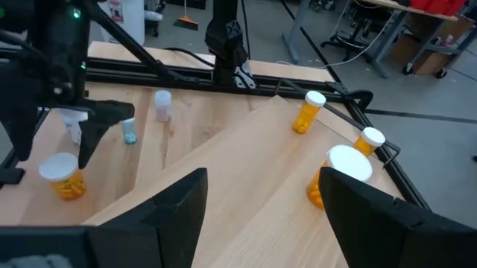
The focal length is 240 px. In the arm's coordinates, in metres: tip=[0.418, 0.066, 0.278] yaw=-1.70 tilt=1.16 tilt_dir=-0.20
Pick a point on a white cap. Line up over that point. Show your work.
White cap: at (348, 161)
Where the gripper would land: below the image
Gap right in the image: about 0.113 m
Gap up in the image: about 0.088 m
Image right, in the arm's axes = (cos(yaw), sin(yaw)) = (cos(-1.70), sin(-1.70)) = (-0.129, -0.992)
Image up, in the arm's axes = (-sin(yaw), cos(yaw)) = (0.992, -0.129)
Move = gap right * image right + gap up * image up = 0.113 * (-0.129, -0.992) + 0.088 * (0.992, -0.129) = (0.073, -0.123) m
Target = tip + move = (0.418, 0.066) + (0.073, -0.123) = (0.491, -0.057) m
Length of the move = sqrt(0.073^2 + (-0.123)^2) = 0.143 m
Lined up already (within 0.02 m)? 0.143 >= 0.02, so no
